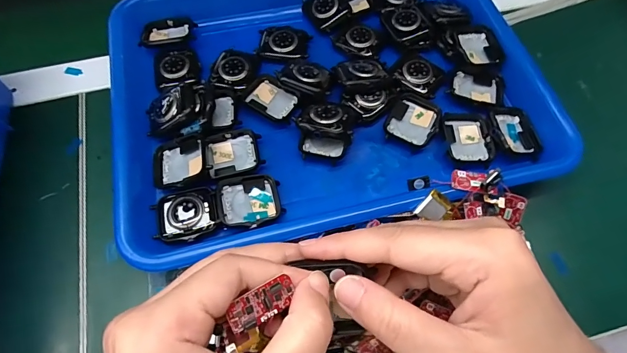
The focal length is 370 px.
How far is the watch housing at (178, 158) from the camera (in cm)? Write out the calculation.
Endpoints: (179, 138), (179, 187)
Actual span ≈ 3.6 cm
Apparent span = 187 - 138 = 49 px
Depth = focal length * actual span / apparent span = 370 * 3.6 / 49 = 27.2 cm
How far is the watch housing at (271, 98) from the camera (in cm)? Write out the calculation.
Endpoints: (250, 84), (291, 112)
Actual span ≈ 4.0 cm
Apparent span = sqrt((291 - 250)^2 + (112 - 84)^2) = 50 px
Depth = focal length * actual span / apparent span = 370 * 4.0 / 50 = 29.6 cm
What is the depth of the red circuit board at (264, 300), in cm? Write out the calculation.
Endpoints: (227, 322), (294, 286)
Actual span ≈ 3.0 cm
Apparent span = sqrt((294 - 227)^2 + (322 - 286)^2) = 76 px
Depth = focal length * actual span / apparent span = 370 * 3.0 / 76 = 14.6 cm
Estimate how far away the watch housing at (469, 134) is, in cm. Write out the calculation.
Endpoints: (445, 137), (492, 137)
Actual span ≈ 3.6 cm
Apparent span = 492 - 445 = 47 px
Depth = focal length * actual span / apparent span = 370 * 3.6 / 47 = 28.3 cm
